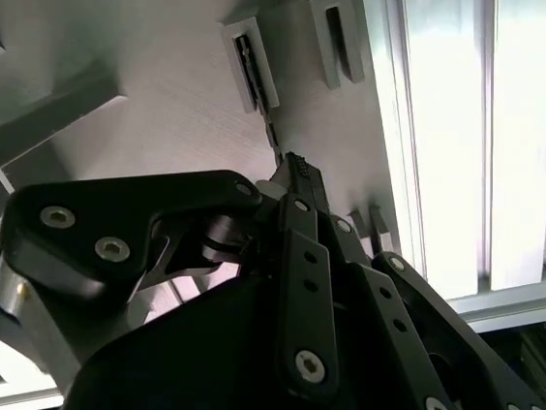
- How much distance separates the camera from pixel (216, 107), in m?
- Roughly 0.183 metres from the viewpoint.
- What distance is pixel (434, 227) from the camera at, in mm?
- 223 millimetres.
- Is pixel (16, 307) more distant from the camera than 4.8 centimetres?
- Yes.
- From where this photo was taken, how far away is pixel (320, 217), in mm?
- The camera is 132 millimetres from pixel (320, 217).
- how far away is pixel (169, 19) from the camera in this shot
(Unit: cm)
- Roughly 16.5 centimetres from the viewpoint.
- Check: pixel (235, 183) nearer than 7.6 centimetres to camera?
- No.
